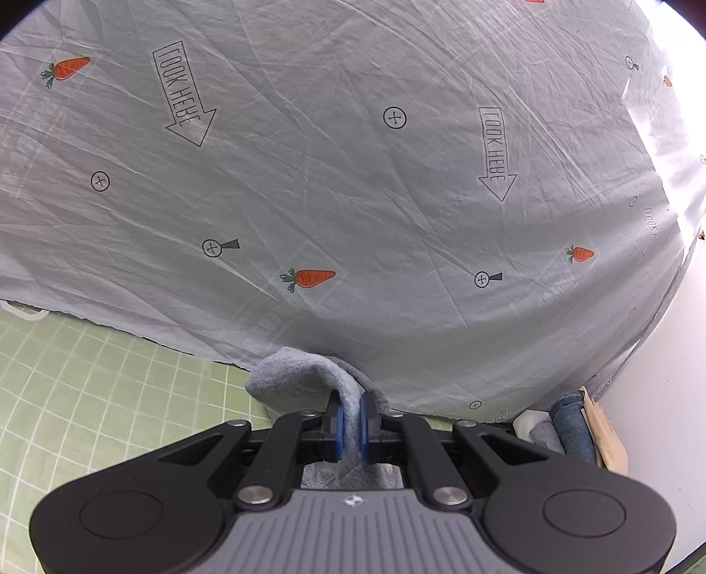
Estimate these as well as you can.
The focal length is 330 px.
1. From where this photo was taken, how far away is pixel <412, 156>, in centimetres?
About 37.5 cm.
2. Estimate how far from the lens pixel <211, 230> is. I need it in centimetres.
Its depth is about 39.4 cm.
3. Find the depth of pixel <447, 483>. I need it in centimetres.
Roughly 6.4 cm from the viewpoint.
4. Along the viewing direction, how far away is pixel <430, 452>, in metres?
About 0.079 m from the camera.
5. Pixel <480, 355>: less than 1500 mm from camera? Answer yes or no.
Yes
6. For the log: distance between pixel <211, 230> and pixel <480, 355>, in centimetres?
Looks like 52.4 cm.
